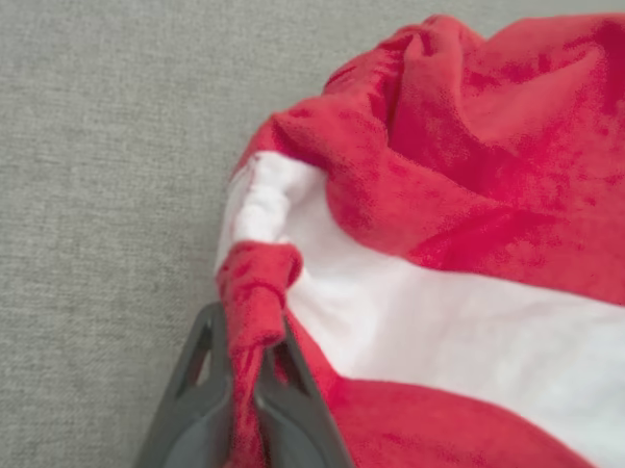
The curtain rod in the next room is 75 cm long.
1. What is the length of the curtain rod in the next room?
75 cm
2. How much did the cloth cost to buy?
The photo can't tell us what the cloth cost.
3. From where this photo was taken, how far away is the red garment @ <577, 227>?
13.6 centimeters.
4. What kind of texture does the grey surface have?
A woven, fabric-like texture
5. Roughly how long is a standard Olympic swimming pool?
An Olympic swimming pool is 50 metres long.
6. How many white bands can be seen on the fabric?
One
